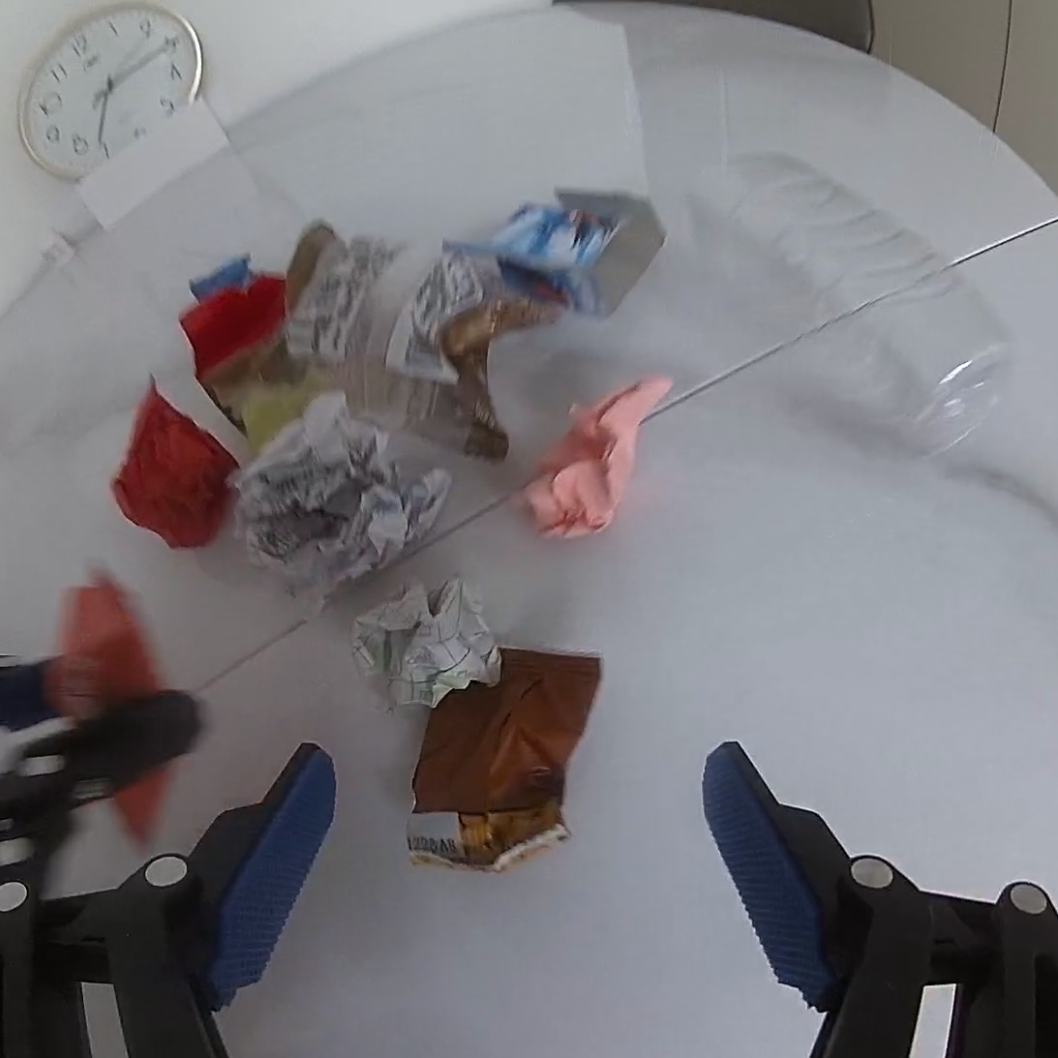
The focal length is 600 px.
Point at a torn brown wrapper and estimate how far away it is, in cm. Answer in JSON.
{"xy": [499, 745], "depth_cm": 15.4}
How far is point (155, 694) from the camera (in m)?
0.130
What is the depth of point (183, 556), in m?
0.230
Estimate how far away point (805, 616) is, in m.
0.163
